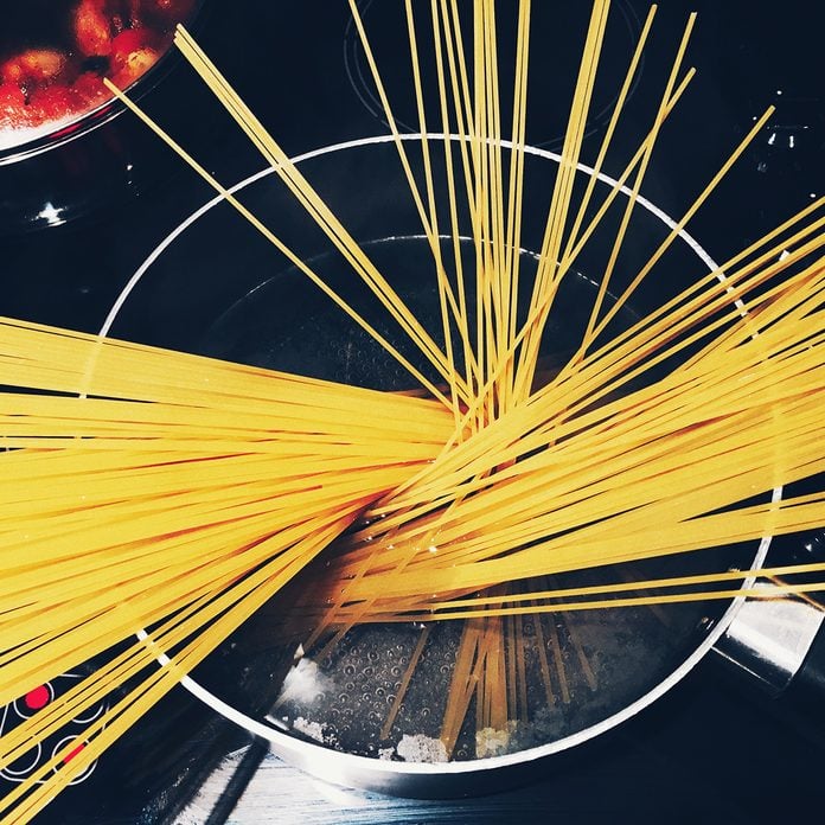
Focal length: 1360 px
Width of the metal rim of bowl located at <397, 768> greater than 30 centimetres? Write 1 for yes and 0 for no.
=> 0
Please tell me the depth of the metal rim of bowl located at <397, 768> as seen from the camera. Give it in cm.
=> 47
